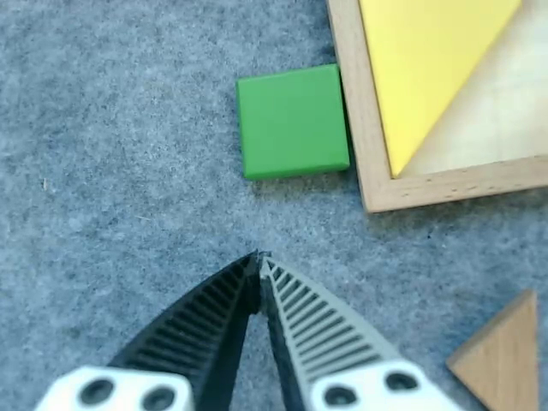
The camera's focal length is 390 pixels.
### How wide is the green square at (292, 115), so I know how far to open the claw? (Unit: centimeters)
around 3.3cm

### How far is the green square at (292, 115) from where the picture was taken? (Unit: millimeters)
around 124mm

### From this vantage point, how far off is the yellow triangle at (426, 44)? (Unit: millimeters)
around 121mm

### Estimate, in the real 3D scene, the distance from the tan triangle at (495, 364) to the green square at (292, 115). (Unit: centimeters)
around 9.6cm

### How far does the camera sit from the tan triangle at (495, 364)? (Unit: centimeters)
around 11.3cm

